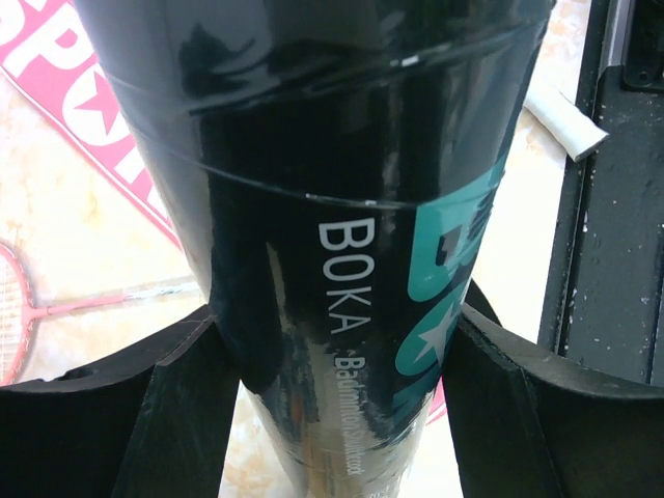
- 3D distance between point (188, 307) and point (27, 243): 206 mm
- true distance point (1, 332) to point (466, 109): 525 mm
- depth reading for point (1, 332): 417 mm
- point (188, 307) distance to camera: 388 mm
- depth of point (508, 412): 81 mm
